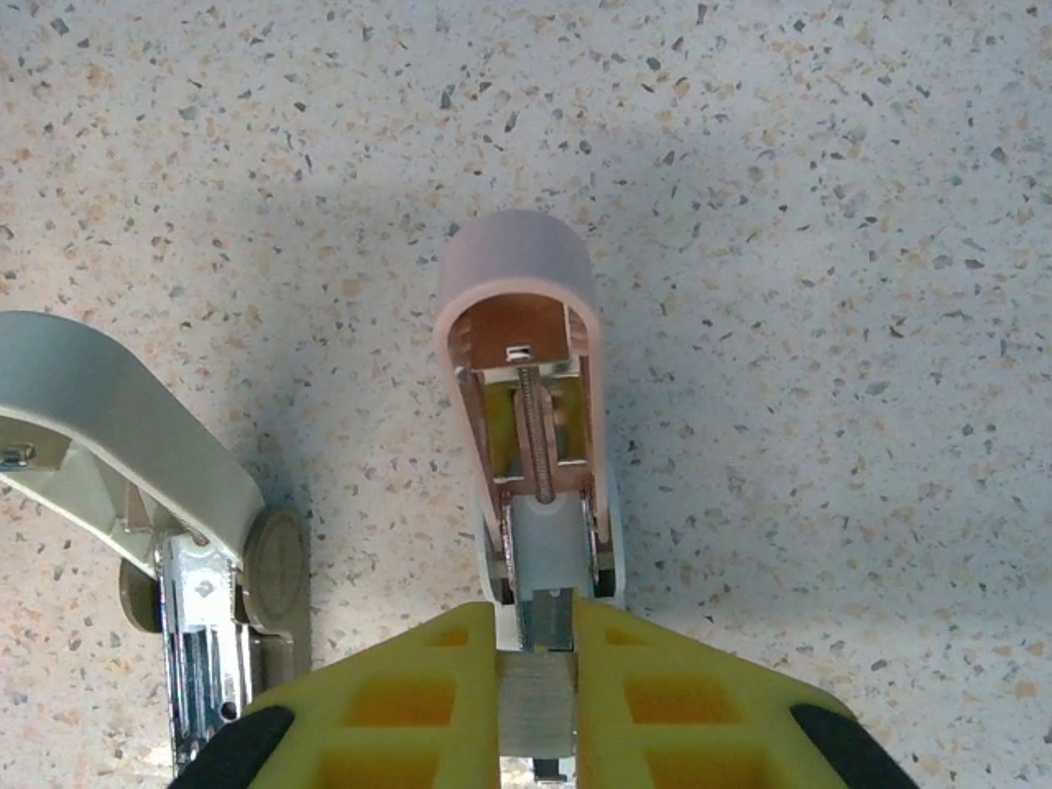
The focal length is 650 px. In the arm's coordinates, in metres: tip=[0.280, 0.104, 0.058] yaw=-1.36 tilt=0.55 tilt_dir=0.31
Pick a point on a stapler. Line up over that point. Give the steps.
Stapler: pixel (101, 444)
Where the gripper would land: (538, 640)
Gap right in the picture ≈ -0.057 m
Gap up in the picture ≈ 0.027 m
Picture right, in the arm's axes = (cos(yaw), sin(yaw)) = (cos(-1.36), sin(-1.36)) = (0.209, -0.978)
Picture up, in the arm's axes = (-sin(yaw), cos(yaw)) = (0.978, 0.209)
Move = gap right × picture right + gap up × picture up = -0.057 × (0.209, -0.978) + 0.027 × (0.978, 0.209) = (0.014, 0.061) m
New position = tip + move = (0.280, 0.104) + (0.014, 0.061) = (0.294, 0.165) m
Length of the move = √(0.014² + 0.061²) = 0.063 m
Lined up already (within 0.02 m)? 0.063 ≥ 0.02, so no
